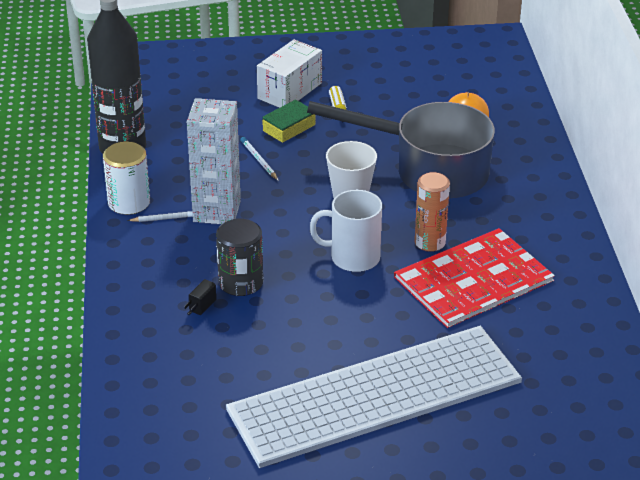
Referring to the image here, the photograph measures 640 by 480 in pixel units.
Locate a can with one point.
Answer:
(240, 257)

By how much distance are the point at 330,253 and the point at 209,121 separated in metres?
0.304

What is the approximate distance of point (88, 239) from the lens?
8.351 feet

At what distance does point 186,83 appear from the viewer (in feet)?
9.616

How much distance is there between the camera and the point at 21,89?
14.139 feet

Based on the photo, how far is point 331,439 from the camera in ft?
7.097

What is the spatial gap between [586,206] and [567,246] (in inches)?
4.83

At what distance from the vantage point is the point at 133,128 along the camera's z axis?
8.856ft

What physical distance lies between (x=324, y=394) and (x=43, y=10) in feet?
9.040

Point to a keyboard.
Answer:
[370, 395]

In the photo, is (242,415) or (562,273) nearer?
(242,415)

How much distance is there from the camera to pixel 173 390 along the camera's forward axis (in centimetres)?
225.9

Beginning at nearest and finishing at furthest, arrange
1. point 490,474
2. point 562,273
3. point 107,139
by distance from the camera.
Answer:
point 490,474
point 562,273
point 107,139

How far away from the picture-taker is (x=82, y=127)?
4.159m

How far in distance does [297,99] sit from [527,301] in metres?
0.703

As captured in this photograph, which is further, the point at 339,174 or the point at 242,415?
the point at 339,174

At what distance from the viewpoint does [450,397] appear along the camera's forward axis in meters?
2.229

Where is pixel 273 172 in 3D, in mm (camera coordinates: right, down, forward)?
(-84, -122, 2683)

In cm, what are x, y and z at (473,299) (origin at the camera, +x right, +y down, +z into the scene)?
(24.9, 9.7, 240.9)
